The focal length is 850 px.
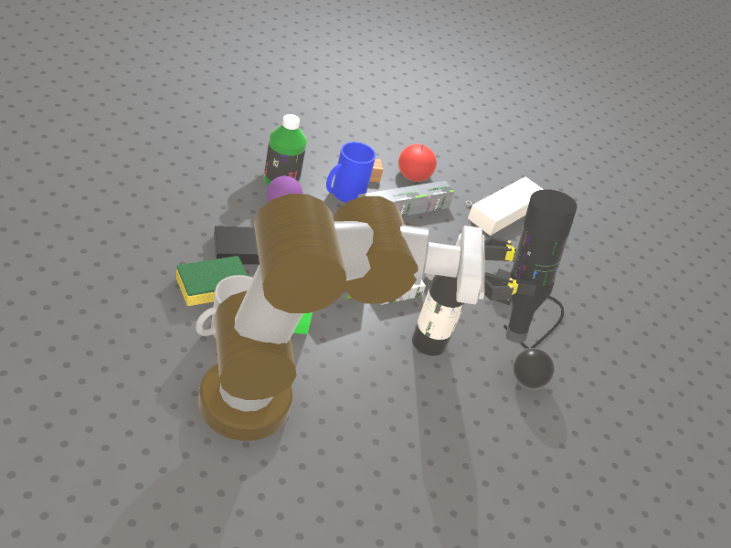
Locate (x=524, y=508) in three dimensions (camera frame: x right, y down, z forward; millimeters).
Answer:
(226, 334, 1207)

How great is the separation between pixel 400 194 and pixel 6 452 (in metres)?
0.83

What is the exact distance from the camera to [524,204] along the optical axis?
168.2 cm

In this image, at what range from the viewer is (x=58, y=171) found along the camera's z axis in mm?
1525

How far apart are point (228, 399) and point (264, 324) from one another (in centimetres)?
16.9

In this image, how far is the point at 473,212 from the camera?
165.1 cm

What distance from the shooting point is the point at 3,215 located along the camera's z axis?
1.42m

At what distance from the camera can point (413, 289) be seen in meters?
1.45

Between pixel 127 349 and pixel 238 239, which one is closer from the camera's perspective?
pixel 127 349

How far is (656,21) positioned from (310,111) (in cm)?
131.0

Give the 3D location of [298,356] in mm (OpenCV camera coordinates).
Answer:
(-105, 129, 1326)

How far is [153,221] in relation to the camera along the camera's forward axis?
1481mm

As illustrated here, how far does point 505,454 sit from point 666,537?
25.4cm

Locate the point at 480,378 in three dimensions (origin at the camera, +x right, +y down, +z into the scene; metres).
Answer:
(0.186, 0.169, 1.370)

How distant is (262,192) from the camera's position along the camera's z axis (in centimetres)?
160.0

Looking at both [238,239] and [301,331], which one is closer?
[301,331]

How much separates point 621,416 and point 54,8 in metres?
1.50

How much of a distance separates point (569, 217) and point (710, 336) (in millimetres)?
650

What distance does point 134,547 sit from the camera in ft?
3.44

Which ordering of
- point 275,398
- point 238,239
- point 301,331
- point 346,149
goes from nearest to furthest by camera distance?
1. point 275,398
2. point 301,331
3. point 238,239
4. point 346,149

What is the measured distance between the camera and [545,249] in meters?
1.09

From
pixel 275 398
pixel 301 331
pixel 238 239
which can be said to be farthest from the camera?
pixel 238 239
